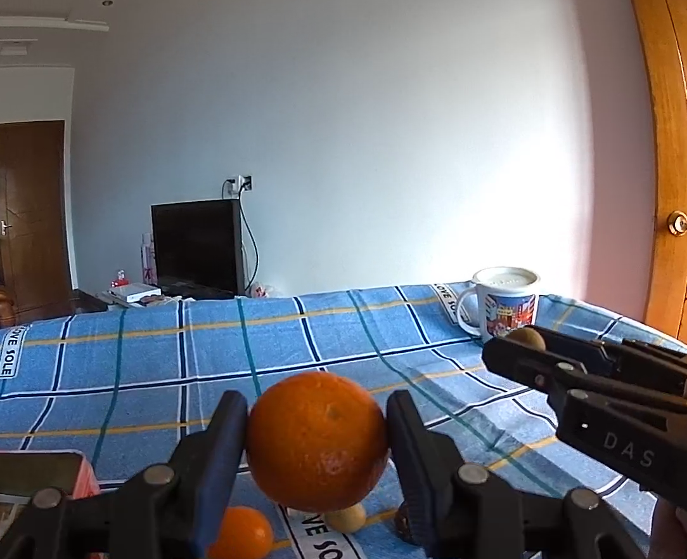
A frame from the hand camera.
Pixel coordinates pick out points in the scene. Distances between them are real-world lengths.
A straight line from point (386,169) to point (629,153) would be 86 cm long.
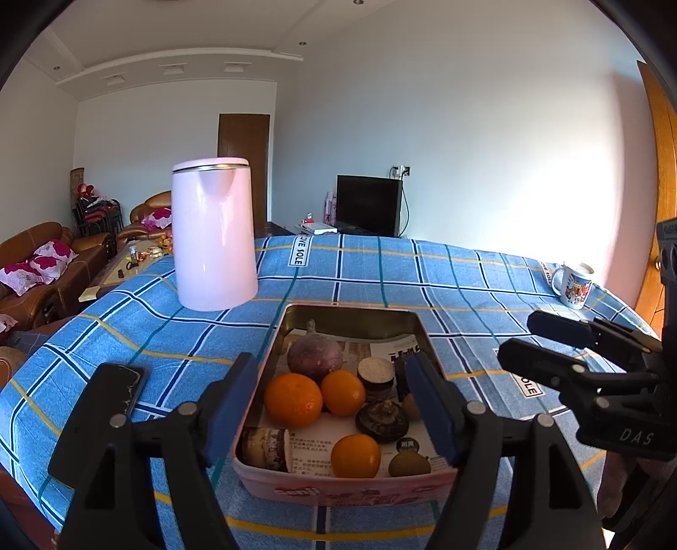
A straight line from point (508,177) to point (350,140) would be 157 cm long.
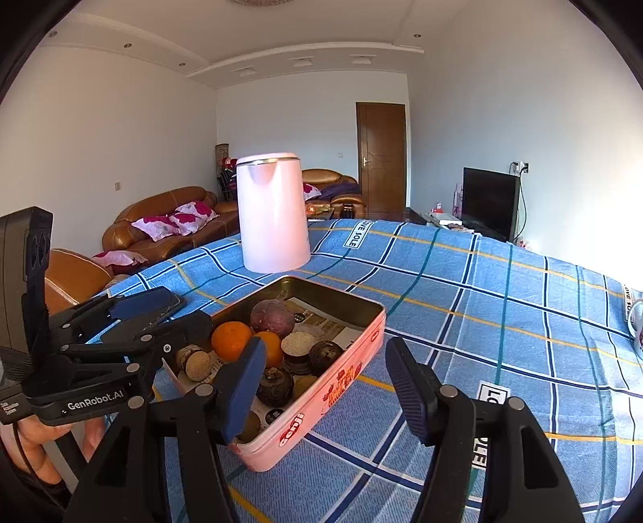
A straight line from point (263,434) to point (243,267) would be 39 cm long.
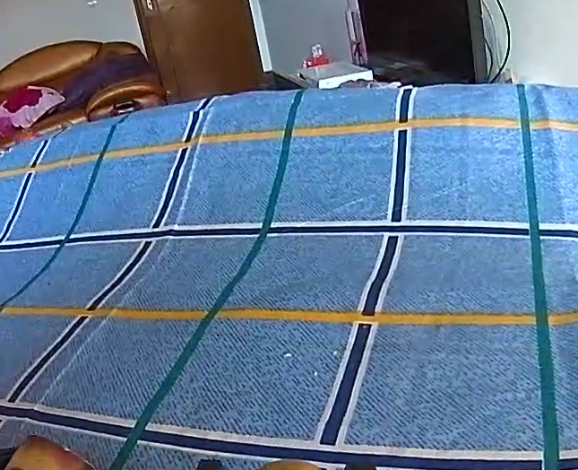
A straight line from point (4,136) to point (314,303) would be 339 cm long.
